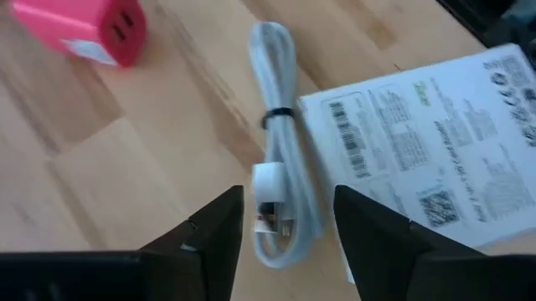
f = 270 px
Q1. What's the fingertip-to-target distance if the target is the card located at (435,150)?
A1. 0.069m

